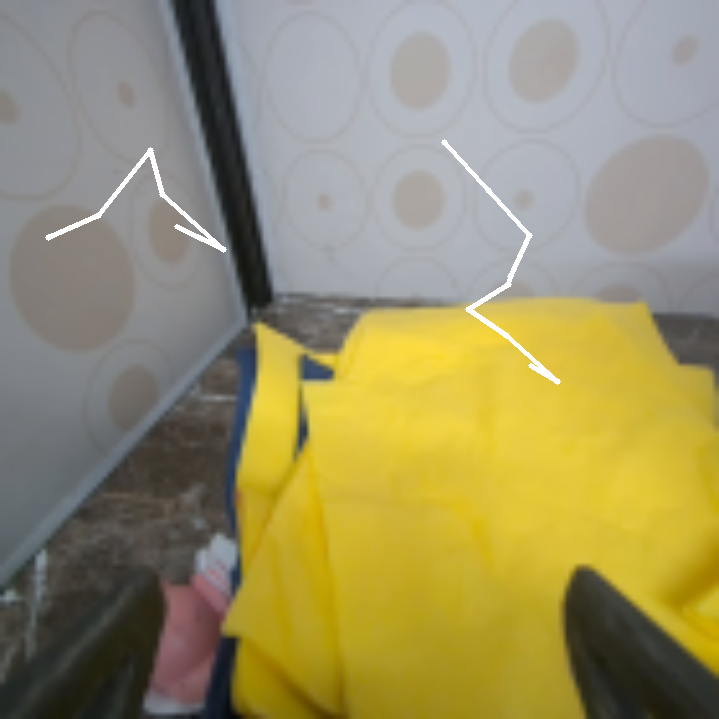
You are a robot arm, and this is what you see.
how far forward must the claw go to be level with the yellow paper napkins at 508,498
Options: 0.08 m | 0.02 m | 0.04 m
0.08 m
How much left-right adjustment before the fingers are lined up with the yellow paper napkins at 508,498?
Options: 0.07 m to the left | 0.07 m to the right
0.07 m to the right
